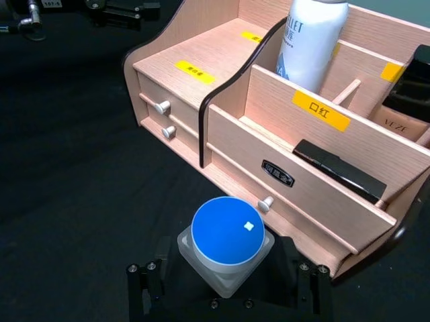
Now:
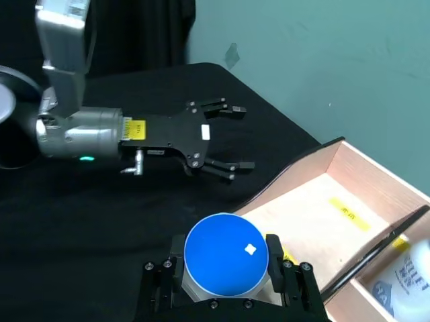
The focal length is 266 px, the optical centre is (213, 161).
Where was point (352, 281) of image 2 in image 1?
[254, 65]
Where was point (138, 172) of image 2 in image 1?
[35, 20]
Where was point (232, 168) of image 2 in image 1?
[136, 9]
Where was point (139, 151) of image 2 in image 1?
[31, 1]
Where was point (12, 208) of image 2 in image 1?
out of view
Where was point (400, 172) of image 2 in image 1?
hidden
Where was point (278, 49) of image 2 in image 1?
out of view
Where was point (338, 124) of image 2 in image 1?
out of view
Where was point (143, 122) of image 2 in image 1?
out of view
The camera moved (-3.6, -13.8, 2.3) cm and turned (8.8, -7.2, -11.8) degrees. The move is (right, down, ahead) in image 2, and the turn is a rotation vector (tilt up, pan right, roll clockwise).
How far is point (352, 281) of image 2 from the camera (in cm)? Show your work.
Same point in image 1: (254, 65)
Lens distortion: small
Without the rotation = (254, 65) rotated by (-8.8, 7.2, 11.8) degrees = (301, 120)
Parallax in y = 120 - 281 = -161 px
Pixels from centre = 120 - 161 = -41 px
Depth = (focal length * move down - pixels from centre * move ahead) / parallax = (266 * (-13.8) - (-41) * 2.3) / (-161) = (-3670.8 - (-94.3)) / (-161) = -3576.5 / (-161) = 22.2 cm
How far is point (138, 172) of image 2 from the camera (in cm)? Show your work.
Same point in image 1: (35, 20)
Lens distortion: small
Without the rotation = (35, 20) rotated by (-8.8, 7.2, 11.8) degrees = (114, 50)
Parallax in y = 50 - 172 = -122 px
Pixels from centre = 50 - 161 = -111 px
Depth = (focal length * move down - pixels from centre * move ahead) / parallax = (266 * (-13.8) - (-111) * 2.3) / (-122) = (-3670.8 - (-255.3)) / (-122) = -3415.5 / (-122) = 28.0 cm
